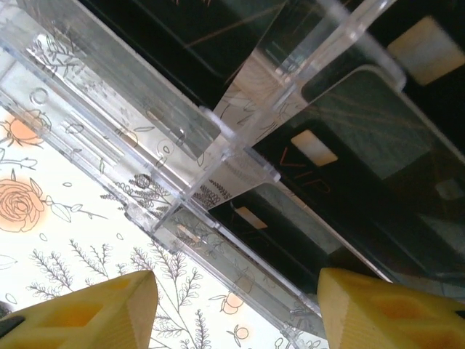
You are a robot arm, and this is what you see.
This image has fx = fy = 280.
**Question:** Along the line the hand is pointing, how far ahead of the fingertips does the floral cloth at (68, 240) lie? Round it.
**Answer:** 2 inches

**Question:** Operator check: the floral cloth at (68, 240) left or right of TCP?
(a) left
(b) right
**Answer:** (a) left

